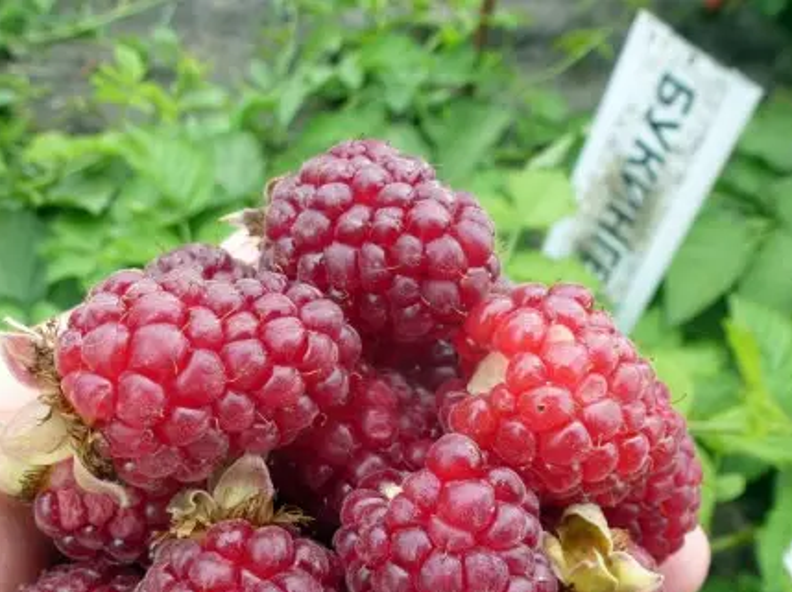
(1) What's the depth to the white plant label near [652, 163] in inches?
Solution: About 13.6 inches.
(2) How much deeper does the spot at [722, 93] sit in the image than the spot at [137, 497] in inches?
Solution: Something like 3.5 inches.
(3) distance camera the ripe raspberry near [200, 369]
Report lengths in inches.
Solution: Depth: 9.0 inches.
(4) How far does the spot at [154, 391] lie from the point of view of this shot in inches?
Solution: Approximately 9.0 inches.
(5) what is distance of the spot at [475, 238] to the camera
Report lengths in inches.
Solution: Somewhere near 9.8 inches.
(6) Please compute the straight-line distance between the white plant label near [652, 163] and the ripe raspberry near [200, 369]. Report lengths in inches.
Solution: roughly 5.8 inches
